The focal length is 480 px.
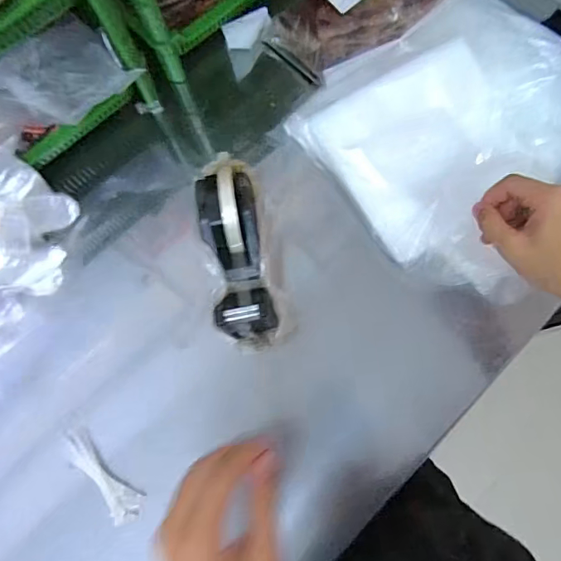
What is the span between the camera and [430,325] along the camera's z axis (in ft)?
2.118

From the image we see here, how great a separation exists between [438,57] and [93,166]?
1.451 ft

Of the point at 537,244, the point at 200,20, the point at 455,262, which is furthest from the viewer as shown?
the point at 200,20

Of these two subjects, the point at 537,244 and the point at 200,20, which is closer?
the point at 537,244

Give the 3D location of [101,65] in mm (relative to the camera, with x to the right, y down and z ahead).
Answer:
(-174, -209, 461)

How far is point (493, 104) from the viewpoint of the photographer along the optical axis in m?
0.521

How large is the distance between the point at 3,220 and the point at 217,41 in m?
0.328

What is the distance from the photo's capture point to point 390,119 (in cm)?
51.9

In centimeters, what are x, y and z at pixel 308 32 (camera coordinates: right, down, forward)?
(3.3, -28.6, 53.3)

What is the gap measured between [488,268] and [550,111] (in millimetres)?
201

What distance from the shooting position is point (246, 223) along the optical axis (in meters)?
0.462

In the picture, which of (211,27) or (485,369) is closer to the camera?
(211,27)

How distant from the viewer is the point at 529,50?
0.515 metres

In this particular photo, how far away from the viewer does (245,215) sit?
18.13 inches

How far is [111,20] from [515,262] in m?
0.431

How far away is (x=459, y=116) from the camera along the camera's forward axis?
52.4 cm

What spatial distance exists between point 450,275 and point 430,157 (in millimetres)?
137

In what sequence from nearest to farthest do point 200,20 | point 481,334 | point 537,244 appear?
point 537,244, point 200,20, point 481,334

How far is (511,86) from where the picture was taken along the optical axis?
51.9cm

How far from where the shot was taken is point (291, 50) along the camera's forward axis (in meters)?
0.575

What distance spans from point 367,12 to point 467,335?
1.403 feet

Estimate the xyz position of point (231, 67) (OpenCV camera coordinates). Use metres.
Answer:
(-0.064, -0.281, 0.616)

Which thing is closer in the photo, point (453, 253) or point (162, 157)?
point (453, 253)
